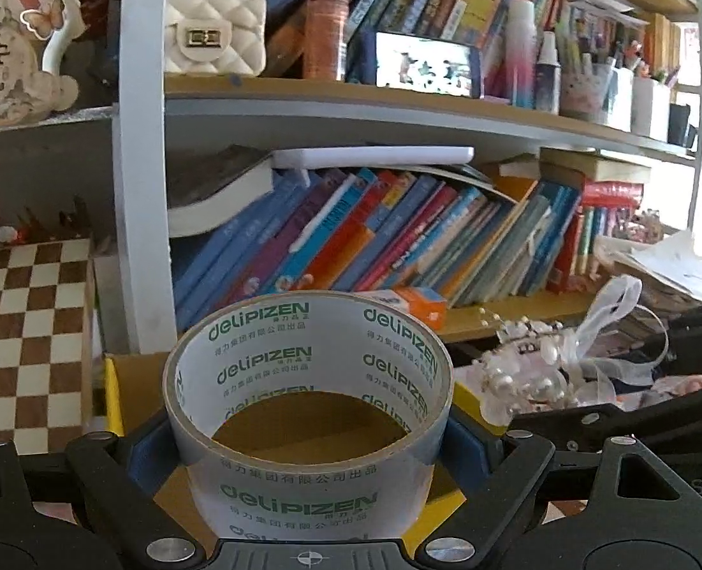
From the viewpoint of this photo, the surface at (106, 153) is sixty-one centimetres away.
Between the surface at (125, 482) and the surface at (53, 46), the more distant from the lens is the surface at (53, 46).
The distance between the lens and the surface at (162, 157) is thirty-eight centimetres.
